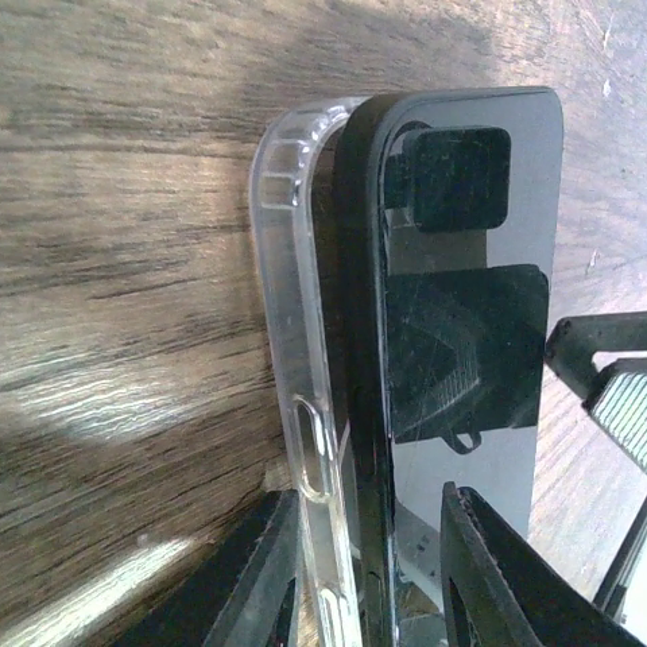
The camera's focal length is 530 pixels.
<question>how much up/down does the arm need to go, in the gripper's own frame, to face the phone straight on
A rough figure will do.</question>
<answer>Nudge it 2 in up.</answer>
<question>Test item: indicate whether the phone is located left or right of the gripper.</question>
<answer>The answer is right.</answer>
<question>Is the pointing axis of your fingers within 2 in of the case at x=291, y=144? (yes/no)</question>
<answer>no</answer>
